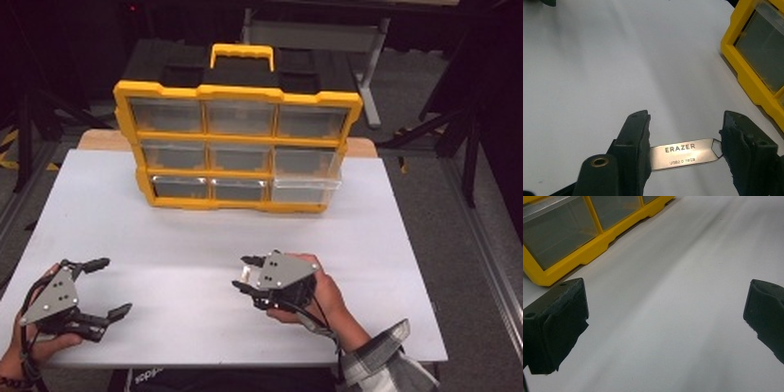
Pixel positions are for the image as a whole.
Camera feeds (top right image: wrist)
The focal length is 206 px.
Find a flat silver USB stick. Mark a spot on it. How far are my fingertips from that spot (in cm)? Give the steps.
Where the fingertips would meet: pixel (684, 125), depth ≈ 11.2 cm
Flat silver USB stick: pixel (683, 154), depth ≈ 8.5 cm
Ahead = object depth - fingertip depth = 8.5 - 11.2 = -2.7 cm
Right of the fingertips ≈ -0.3 cm
Down from the fingertips ≈ 1.0 cm
Distance = √(ahead² + right² + down²) = √((-2.7)² + (-0.3)² + 1.0²) = 2.9 cm
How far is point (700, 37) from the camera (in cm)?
38.0
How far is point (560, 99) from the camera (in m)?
0.209
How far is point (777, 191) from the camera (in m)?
0.067
